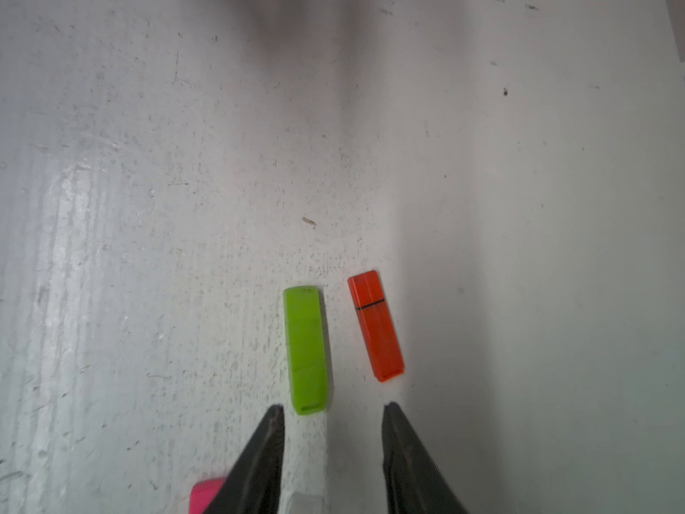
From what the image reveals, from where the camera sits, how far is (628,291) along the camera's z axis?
9.64 inches

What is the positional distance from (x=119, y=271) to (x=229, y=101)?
100mm

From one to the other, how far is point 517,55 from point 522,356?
22.6 cm

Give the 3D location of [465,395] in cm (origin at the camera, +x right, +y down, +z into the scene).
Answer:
(7.5, 7.9, 18.0)

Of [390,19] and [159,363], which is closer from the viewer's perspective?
[159,363]

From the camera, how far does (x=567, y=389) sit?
20.7 cm

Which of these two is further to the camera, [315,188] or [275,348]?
[315,188]

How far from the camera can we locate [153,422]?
0.126 metres

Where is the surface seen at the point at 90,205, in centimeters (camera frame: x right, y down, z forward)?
(-11.8, -2.2, 13.1)

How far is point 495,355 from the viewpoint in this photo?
19.2cm

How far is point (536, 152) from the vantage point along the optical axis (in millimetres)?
235

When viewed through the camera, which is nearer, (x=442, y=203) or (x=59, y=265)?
(x=59, y=265)

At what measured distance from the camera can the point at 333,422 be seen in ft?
0.499

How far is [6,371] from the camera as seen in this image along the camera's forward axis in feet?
0.371

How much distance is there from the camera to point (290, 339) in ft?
0.468

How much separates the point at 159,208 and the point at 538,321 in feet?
0.812

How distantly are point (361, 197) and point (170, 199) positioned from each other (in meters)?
0.104
